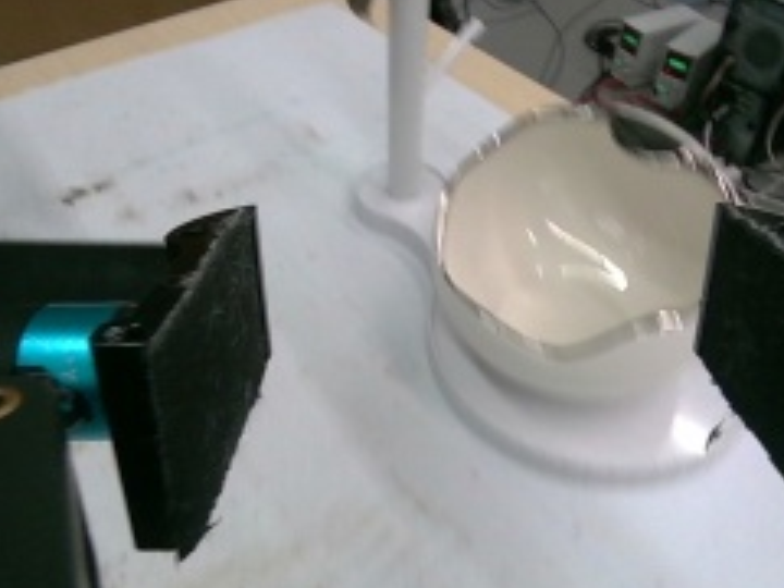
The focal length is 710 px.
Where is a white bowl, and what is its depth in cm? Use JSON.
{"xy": [573, 217], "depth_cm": 35.7}
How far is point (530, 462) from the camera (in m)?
0.32
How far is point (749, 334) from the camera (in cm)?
9.7
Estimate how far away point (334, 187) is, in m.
0.45
